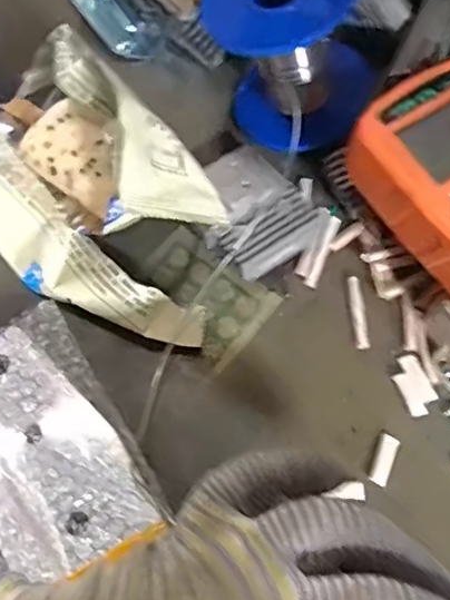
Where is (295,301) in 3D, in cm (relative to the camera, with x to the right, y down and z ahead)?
(3.3, 0.1, 30.7)

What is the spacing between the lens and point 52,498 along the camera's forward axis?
25.1 centimetres

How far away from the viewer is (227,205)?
297 mm

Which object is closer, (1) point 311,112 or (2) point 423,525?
(2) point 423,525

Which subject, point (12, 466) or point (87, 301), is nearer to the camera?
point (12, 466)

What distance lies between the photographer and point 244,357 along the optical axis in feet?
0.97

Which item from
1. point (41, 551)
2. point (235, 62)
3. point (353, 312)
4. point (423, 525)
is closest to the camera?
point (41, 551)

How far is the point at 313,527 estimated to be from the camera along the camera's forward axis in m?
0.18

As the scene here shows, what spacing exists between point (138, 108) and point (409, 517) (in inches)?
8.12

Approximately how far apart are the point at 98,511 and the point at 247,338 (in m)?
0.10

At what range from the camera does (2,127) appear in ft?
1.04

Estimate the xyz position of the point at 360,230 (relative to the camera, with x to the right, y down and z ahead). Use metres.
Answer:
(0.064, -0.032, 0.317)

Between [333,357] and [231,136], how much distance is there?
12.1cm

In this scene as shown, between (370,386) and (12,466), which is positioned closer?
(12,466)

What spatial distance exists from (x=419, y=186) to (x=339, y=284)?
70mm

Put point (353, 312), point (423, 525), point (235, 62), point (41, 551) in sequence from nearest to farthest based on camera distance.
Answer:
1. point (41, 551)
2. point (423, 525)
3. point (353, 312)
4. point (235, 62)

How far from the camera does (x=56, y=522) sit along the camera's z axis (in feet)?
0.81

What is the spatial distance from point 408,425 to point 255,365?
0.234 feet

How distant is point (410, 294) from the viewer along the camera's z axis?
11.96 inches

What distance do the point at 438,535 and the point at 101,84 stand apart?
24.1 centimetres

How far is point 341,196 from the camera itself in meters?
0.31

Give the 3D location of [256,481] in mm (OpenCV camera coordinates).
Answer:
(10, 58, 206)

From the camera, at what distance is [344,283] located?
1.010 feet
